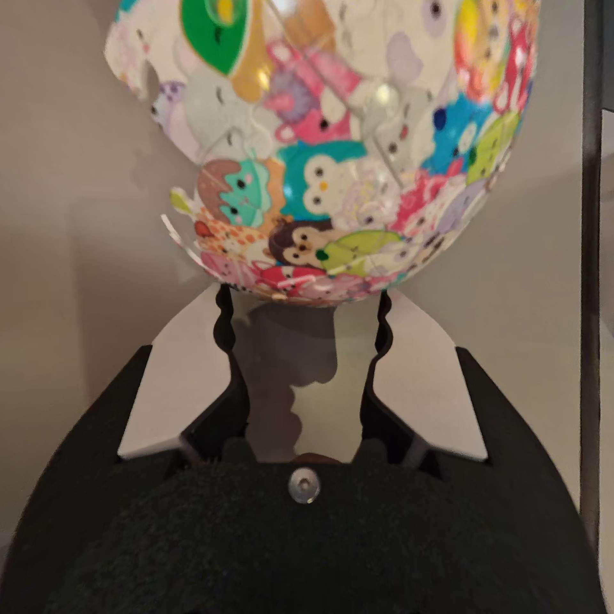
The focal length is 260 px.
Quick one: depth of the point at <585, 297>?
9.0 in
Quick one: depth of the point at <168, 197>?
5.9 in
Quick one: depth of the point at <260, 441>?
6.3 in
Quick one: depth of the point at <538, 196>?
8.5 in
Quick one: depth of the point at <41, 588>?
1.6 in
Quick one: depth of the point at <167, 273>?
5.8 in
